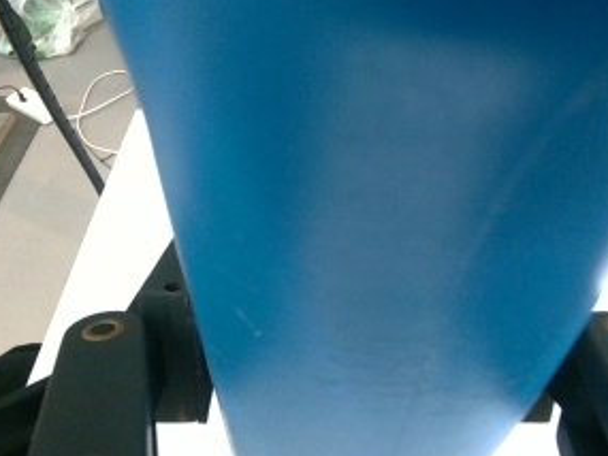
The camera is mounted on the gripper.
Which is closer to the camera if you compare pixel (x=18, y=324) and pixel (x=122, y=156)?
(1) pixel (x=18, y=324)
(2) pixel (x=122, y=156)
2
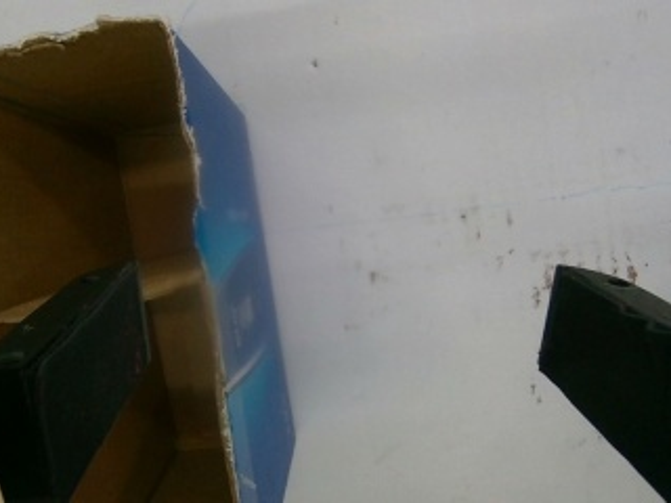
Which is closer to the camera if you compare pixel (x=263, y=420) and pixel (x=512, y=277)?
(1) pixel (x=263, y=420)
(2) pixel (x=512, y=277)
1
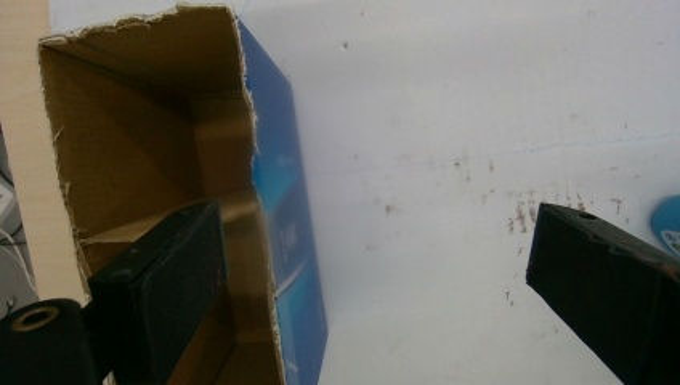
Which is closer to the camera if you compare pixel (x=509, y=303) and pixel (x=562, y=259)?
(1) pixel (x=509, y=303)
(2) pixel (x=562, y=259)
2
